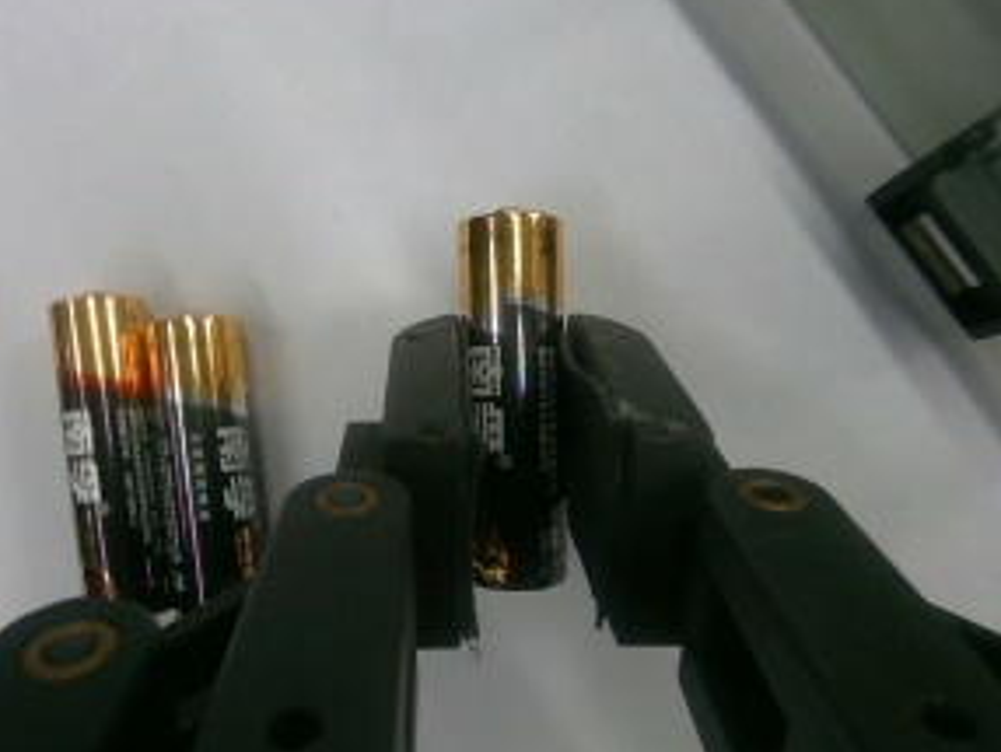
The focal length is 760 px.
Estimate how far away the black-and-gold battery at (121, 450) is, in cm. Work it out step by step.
True span ≈ 1.2 cm
Edges: (68, 455), (155, 448)
Apparent span = √((155 − 68)² + (455 − 448)²) = 87 px
Depth = focal length × true span ÷ apparent span = 760 × 1.2 ÷ 87 = 10.5 cm
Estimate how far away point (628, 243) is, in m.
0.120
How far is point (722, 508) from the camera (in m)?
0.070
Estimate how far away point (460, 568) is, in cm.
7.7
